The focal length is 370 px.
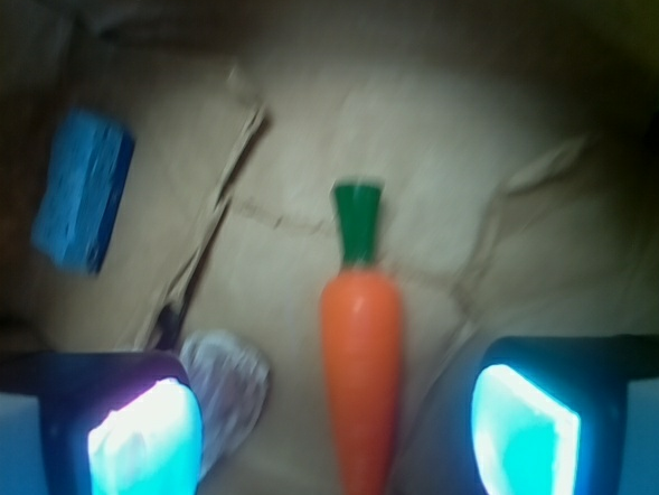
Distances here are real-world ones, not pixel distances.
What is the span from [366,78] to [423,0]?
0.112ft

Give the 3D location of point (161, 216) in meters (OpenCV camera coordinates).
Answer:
(-0.075, -0.014, 0.162)

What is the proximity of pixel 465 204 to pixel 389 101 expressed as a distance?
50mm

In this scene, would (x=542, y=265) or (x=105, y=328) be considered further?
(x=105, y=328)

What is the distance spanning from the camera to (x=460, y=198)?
5.50 inches

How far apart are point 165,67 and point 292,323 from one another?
0.131m

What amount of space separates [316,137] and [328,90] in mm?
20

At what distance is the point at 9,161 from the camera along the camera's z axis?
15.6 cm

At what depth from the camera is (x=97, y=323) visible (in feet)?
0.542

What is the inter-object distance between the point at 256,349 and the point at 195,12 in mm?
148

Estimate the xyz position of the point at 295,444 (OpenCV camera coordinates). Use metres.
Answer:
(-0.013, 0.080, 0.147)

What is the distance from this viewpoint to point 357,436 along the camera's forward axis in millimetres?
130

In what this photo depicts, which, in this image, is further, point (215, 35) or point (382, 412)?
point (215, 35)

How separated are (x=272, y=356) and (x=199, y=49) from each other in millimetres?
139

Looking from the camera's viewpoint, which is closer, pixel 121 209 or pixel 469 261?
pixel 469 261

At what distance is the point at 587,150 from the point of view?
0.419 feet

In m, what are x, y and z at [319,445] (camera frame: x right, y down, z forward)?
(-0.004, 0.079, 0.146)

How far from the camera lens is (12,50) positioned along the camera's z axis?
133 mm

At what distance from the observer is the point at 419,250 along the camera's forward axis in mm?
142

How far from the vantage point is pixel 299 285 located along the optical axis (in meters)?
0.151

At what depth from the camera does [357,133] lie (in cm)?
14.8
